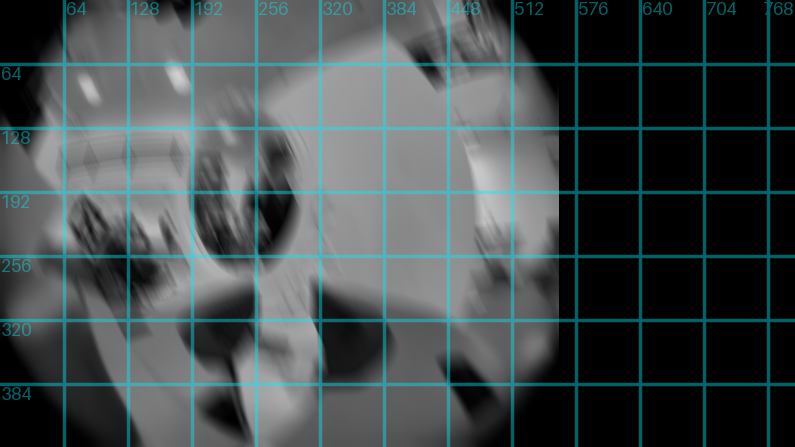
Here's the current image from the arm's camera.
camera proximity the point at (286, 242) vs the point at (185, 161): The point at (286, 242)
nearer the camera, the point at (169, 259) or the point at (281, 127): The point at (169, 259)
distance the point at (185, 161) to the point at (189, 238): 307 millimeters
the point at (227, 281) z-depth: 388 millimeters
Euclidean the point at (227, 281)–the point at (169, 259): 257 millimeters
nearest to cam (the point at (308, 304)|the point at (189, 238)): The point at (308, 304)
